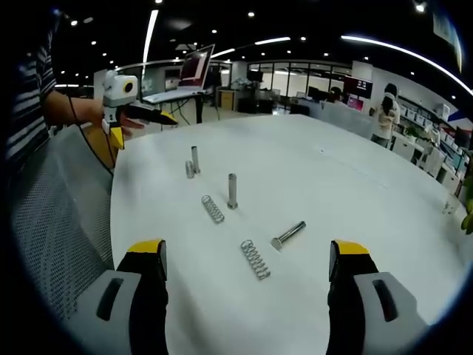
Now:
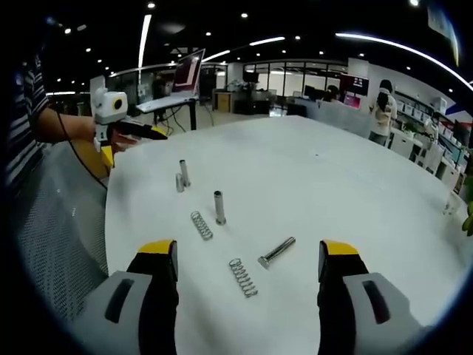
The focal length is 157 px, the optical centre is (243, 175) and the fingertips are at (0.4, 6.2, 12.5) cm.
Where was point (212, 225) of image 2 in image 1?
[223, 209]
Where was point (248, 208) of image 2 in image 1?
[258, 194]
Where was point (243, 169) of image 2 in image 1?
[252, 159]
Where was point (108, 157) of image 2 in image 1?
[117, 138]
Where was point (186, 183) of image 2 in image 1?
[196, 169]
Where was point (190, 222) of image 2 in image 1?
[201, 206]
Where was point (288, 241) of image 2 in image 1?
[299, 225]
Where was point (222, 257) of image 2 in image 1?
[234, 240]
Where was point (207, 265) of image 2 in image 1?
[218, 248]
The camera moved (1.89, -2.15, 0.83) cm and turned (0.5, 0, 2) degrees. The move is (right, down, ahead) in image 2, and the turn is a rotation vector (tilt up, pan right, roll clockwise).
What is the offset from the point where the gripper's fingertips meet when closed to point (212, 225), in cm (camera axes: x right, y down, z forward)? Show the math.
Match in image 1: (223, 209)
Lens distortion: too large to triangulate
Depth ≈ 23.2 cm
Right of the camera ≈ -4.7 cm
Down from the camera ≈ 7.8 cm
From the fingertips = (right, down, depth) - fingertips = (-4.7, 7.8, 23.2) - (0.4, 6.2, 12.5) = (-5.1, 1.6, 10.7) cm
Between the fingers? no
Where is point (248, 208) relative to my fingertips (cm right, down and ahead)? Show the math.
Match in image 1: (258, 194)
Lens distortion: too large to triangulate
Depth ≈ 26.7 cm
Right of the camera ≈ 1.0 cm
Down from the camera ≈ 5.8 cm
From the fingertips = (right, down, depth) - fingertips = (1.0, 5.8, 26.7) - (0.4, 6.2, 12.5) = (0.6, -0.4, 14.2) cm
Between the fingers? no
